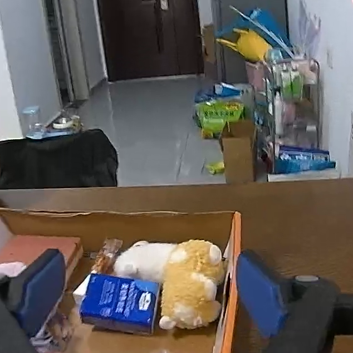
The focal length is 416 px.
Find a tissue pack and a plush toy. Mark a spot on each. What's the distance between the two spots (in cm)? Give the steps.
Tissue pack: at (120, 301), depth ≈ 39.8 cm
Plush toy: at (183, 270), depth ≈ 40.5 cm
Offset across the image ≈ 7.1 cm
Depth offset = 40.5 − 39.8 = 0.7 cm
Straight-line distance = √(offset across the image² + depth offset²) = √(7.1² + 0.7²) = 7.1 cm
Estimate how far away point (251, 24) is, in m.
2.548
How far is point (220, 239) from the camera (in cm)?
47.8
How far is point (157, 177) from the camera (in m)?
2.503
